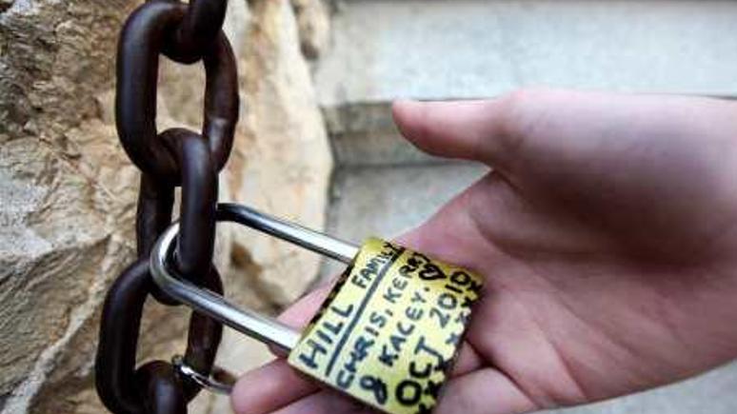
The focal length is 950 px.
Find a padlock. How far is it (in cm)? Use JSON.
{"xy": [357, 318], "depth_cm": 27.0}
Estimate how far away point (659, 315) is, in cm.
29.7
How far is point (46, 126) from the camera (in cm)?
28.6
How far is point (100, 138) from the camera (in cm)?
30.4
